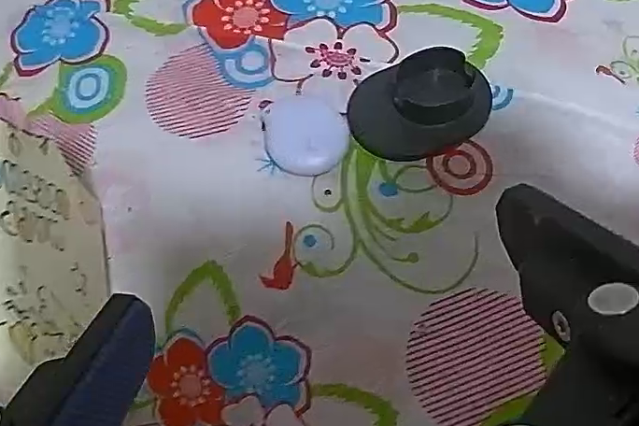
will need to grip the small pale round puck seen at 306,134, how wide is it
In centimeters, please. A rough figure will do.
The span of the small pale round puck seen at 306,134 from edge to edge is 4 cm.
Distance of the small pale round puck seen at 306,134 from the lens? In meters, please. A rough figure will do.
The camera sees the small pale round puck seen at 306,134 at a depth of 0.26 m.
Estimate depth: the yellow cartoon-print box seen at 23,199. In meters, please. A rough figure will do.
The camera sees the yellow cartoon-print box seen at 23,199 at a depth of 0.17 m.
